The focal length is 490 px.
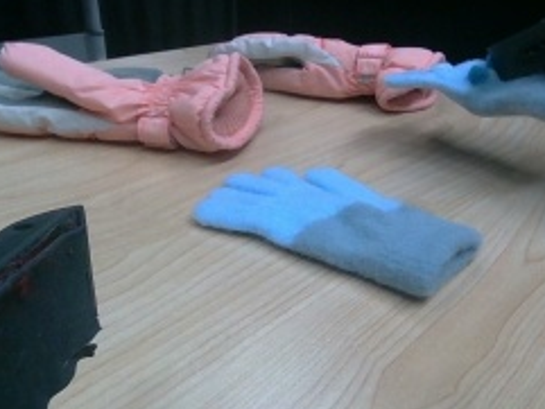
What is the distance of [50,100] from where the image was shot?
336 mm

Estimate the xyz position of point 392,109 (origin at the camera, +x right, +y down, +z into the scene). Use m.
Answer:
(0.101, -0.080, 0.413)

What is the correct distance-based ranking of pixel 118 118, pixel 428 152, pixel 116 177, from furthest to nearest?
pixel 428 152
pixel 118 118
pixel 116 177

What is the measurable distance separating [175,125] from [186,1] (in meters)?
2.216

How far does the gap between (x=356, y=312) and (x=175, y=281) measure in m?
0.077

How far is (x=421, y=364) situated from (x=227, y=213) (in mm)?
118

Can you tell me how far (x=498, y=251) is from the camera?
0.237 metres

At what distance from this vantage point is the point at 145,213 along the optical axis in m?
0.259

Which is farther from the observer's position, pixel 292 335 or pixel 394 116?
pixel 394 116

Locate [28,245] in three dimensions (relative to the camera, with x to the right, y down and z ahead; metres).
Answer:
(-0.038, 0.006, 0.077)

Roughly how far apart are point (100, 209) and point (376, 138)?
0.665ft

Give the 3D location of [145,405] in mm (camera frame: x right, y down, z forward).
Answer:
(-40, 64, 155)

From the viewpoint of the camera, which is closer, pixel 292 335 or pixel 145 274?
pixel 292 335

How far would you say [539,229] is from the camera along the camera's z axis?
258 millimetres

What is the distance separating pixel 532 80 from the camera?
0.284 metres

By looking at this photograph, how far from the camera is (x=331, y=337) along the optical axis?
0.184 meters

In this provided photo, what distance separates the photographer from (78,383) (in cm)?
16.2

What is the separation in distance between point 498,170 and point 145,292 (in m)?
0.242

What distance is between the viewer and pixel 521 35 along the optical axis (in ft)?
0.913

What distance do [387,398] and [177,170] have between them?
19.4 centimetres

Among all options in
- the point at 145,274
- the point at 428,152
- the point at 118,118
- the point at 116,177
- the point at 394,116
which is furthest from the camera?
the point at 394,116

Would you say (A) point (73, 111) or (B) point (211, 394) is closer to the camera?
(B) point (211, 394)

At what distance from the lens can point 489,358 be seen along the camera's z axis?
0.176m
